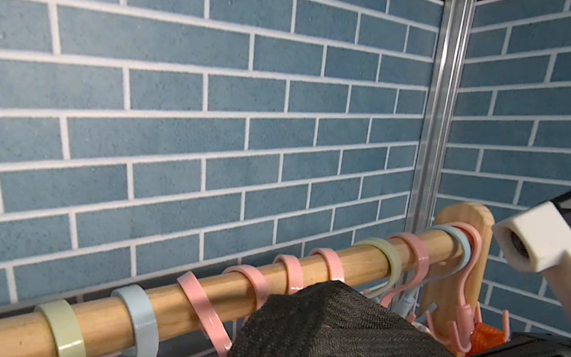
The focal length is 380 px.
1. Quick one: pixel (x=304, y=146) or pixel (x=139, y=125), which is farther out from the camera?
pixel (x=304, y=146)
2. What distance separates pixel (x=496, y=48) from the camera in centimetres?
72.9 cm
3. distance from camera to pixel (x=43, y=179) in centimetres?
31.4 cm
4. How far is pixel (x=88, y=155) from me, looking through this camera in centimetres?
34.2 cm
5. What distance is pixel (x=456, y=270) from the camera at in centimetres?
38.8 cm
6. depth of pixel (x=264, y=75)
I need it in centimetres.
48.4 cm
